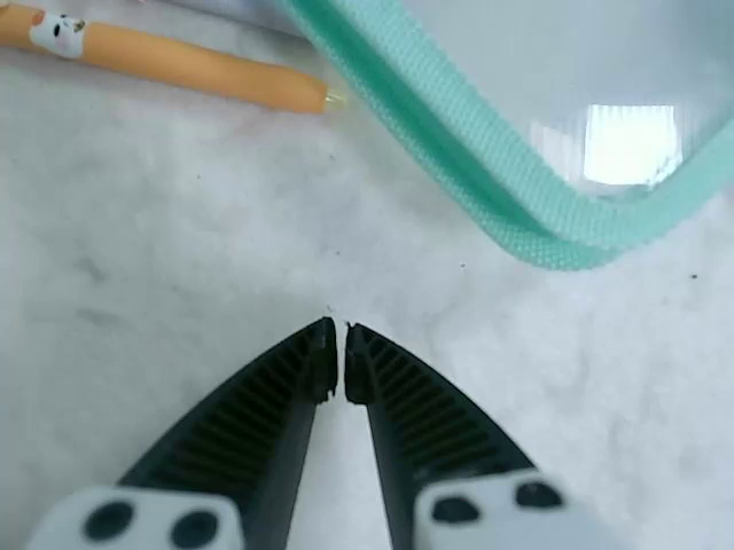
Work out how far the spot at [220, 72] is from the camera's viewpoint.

Approximately 15 centimeters.

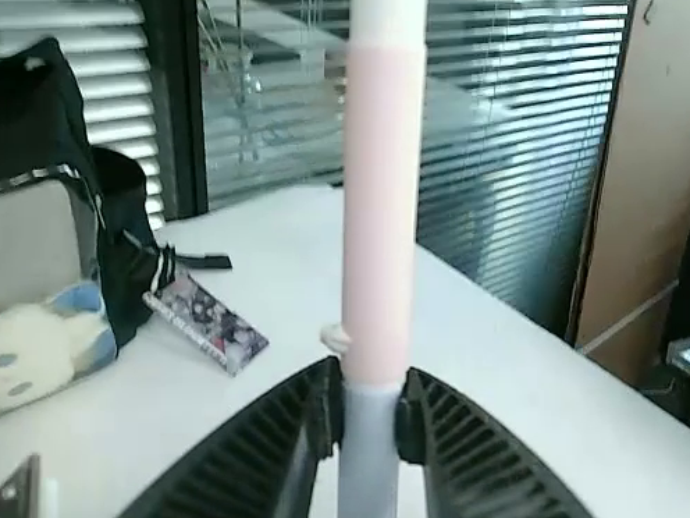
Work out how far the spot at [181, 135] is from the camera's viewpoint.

Approximately 69 centimeters.

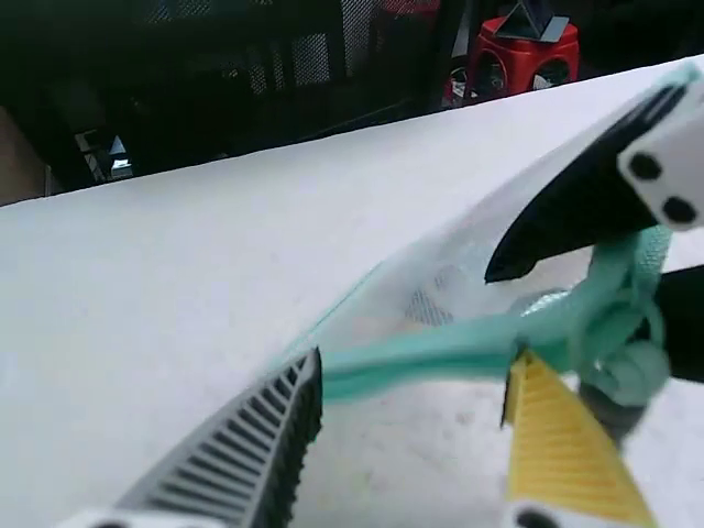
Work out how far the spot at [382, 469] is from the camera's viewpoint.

Approximately 24 centimeters.

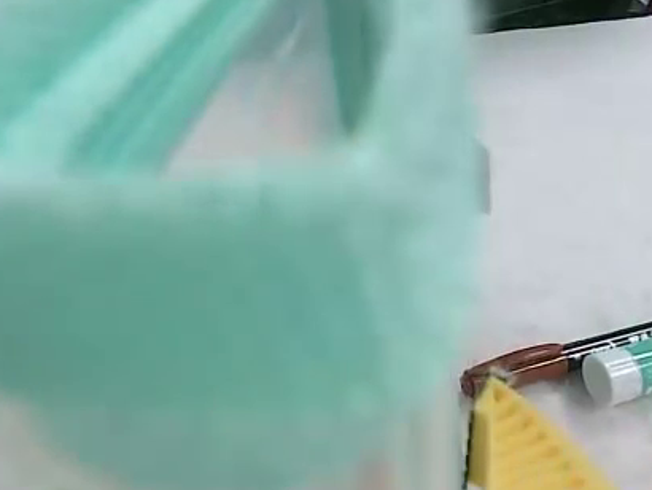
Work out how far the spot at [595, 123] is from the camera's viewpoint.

Approximately 41 centimeters.

